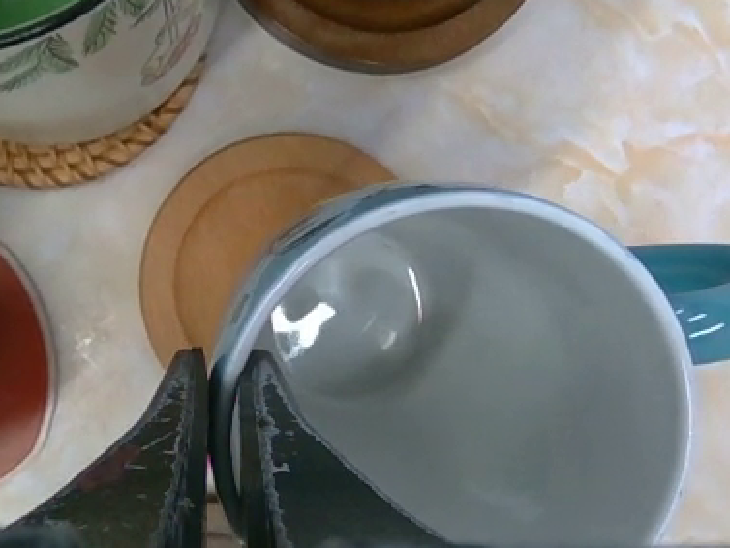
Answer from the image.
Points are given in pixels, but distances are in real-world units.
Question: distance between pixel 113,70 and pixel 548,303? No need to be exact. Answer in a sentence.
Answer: Pixel 113,70 and pixel 548,303 are 100 millimeters apart.

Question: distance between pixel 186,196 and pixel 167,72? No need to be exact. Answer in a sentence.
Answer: Pixel 186,196 and pixel 167,72 are 48 millimeters apart.

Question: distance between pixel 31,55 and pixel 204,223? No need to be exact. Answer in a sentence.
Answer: Pixel 31,55 and pixel 204,223 are 113 millimeters apart.

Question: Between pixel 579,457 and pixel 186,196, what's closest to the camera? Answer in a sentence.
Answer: In the comparison between pixel 579,457 and pixel 186,196, the closer to the camera is pixel 579,457.

